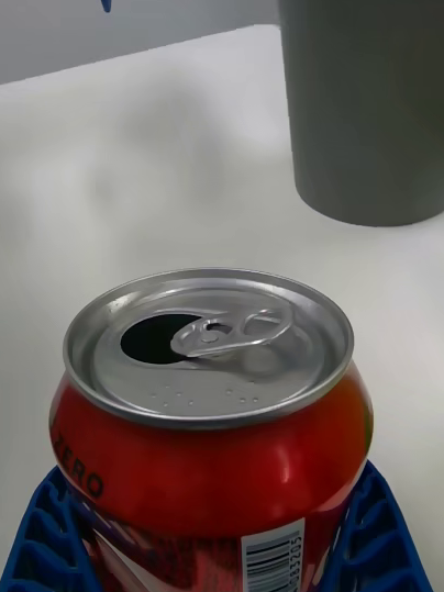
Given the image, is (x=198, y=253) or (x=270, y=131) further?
(x=270, y=131)

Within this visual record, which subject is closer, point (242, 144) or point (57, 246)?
point (57, 246)

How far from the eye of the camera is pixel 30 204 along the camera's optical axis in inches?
19.13

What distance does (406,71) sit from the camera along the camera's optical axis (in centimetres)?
29.6

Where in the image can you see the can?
(209, 442)

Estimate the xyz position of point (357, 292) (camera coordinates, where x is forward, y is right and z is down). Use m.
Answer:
(0.361, 0.112, -0.003)

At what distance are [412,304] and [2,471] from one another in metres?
0.319

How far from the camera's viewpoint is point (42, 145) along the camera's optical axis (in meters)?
0.590

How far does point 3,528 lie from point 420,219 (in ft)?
1.324

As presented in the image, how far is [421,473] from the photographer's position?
253 mm

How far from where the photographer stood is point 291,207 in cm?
45.6

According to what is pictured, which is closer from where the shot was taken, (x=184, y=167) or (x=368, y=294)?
(x=368, y=294)

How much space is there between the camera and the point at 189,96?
0.695 meters

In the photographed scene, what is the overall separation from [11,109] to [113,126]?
19.4 cm

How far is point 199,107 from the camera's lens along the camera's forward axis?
0.662 m

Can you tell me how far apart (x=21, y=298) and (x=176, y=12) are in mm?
957

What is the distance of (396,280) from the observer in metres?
0.366

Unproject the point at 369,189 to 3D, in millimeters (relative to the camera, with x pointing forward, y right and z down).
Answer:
(378, 128, -92)
